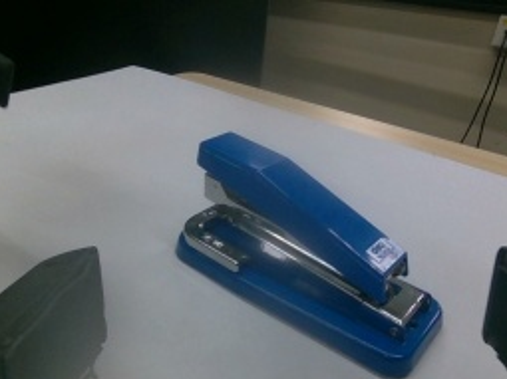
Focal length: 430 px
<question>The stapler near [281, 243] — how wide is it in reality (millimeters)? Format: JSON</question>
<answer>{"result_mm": 58}</answer>
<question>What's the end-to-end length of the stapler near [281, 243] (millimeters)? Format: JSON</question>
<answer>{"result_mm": 129}</answer>
